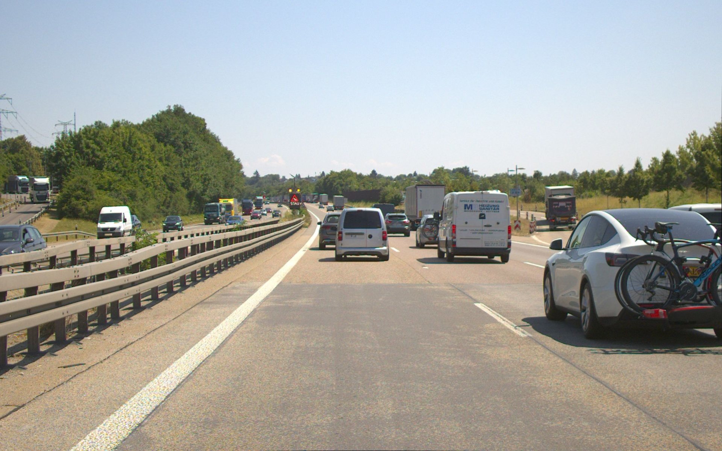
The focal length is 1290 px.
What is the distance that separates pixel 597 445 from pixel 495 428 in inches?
35.8

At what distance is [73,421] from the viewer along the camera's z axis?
31.1 ft

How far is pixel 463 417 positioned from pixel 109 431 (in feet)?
8.51

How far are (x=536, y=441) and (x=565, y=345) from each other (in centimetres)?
637

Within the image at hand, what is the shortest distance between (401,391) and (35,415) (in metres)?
3.08

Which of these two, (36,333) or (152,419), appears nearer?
(152,419)

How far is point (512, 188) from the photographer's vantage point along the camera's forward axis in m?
40.2

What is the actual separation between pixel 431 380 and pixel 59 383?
11.1ft

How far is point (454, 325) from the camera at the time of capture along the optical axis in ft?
57.6

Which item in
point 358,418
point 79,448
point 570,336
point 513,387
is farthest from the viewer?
point 570,336

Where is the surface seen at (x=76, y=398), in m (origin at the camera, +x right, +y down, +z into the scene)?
(-2.34, 1.46, 10.71)

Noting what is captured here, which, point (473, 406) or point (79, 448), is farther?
point (473, 406)

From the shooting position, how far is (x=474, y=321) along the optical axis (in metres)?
18.2

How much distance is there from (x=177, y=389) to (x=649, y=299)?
5548 mm

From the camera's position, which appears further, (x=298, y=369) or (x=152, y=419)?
(x=298, y=369)

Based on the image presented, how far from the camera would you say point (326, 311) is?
65.2 feet

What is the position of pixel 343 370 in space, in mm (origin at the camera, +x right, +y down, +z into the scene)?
(-147, 1448, 12583)

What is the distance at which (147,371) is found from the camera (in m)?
12.5

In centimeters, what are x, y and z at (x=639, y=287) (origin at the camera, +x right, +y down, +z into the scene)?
(311, 73, 1423)

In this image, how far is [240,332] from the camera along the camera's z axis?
16.6 metres

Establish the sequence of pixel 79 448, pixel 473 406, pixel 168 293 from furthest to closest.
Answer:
1. pixel 168 293
2. pixel 473 406
3. pixel 79 448

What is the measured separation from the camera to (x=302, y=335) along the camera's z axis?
52.5ft

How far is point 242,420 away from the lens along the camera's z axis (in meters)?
9.38
